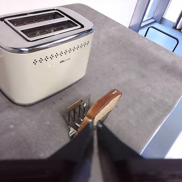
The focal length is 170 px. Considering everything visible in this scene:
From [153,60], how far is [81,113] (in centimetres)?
45.6

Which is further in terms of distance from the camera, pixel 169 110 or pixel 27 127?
pixel 169 110

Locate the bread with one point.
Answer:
[104,106]

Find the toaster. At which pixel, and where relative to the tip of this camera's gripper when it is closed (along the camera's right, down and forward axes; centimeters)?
(40, 64), offset (-11.3, -8.4, 24.3)

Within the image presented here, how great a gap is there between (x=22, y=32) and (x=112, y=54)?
1.394 feet

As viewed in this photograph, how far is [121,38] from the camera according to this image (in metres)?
0.85

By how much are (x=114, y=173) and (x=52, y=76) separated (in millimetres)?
380

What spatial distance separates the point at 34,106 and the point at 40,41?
185 mm

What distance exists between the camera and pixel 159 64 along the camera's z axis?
0.74 metres

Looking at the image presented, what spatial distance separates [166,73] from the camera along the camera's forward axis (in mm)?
696

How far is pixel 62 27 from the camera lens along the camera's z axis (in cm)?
45.8

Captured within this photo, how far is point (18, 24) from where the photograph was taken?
1.373 feet

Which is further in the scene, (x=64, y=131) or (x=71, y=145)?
(x=64, y=131)

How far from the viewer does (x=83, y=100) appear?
0.51 metres

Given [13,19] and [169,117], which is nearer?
[13,19]

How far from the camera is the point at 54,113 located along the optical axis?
0.46 metres

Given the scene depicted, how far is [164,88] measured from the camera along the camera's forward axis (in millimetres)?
624

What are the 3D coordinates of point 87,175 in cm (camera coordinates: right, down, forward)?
(-0.2, 5.0, 10.4)

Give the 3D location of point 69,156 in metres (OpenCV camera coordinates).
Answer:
(-0.010, 0.031, 0.081)
